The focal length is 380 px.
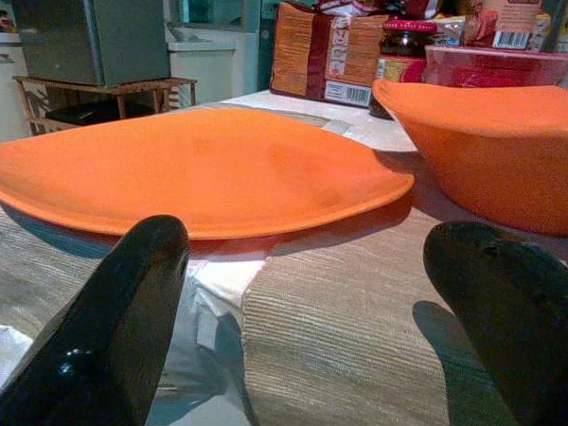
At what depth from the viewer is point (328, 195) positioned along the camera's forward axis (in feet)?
0.670

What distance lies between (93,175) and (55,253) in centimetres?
6.0

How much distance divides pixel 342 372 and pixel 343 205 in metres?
0.070

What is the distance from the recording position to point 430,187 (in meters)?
0.246

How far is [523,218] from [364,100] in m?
0.365

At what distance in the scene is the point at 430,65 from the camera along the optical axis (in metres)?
0.368

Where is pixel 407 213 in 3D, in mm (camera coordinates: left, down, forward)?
(-67, 0, 208)

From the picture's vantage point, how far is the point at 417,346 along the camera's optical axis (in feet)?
0.387

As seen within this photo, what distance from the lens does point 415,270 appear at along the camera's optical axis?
0.513ft

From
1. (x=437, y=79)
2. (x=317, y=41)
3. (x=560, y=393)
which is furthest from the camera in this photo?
(x=317, y=41)

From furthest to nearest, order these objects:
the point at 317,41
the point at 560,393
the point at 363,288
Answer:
the point at 317,41
the point at 363,288
the point at 560,393

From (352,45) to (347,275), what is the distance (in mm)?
426

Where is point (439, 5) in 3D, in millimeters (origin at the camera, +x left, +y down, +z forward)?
(-189, -251, 461)

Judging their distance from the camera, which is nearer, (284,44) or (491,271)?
(491,271)

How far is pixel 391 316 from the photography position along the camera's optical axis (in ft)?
0.424

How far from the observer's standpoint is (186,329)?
0.158 metres

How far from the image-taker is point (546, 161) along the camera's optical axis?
14.6 centimetres

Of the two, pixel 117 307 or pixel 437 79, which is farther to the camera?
pixel 437 79

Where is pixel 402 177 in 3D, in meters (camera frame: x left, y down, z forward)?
(-0.064, -0.019, 0.206)

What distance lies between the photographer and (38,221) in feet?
0.578

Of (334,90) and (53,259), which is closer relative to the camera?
(53,259)

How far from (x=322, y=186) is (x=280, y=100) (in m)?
0.352

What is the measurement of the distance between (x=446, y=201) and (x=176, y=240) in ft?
0.593
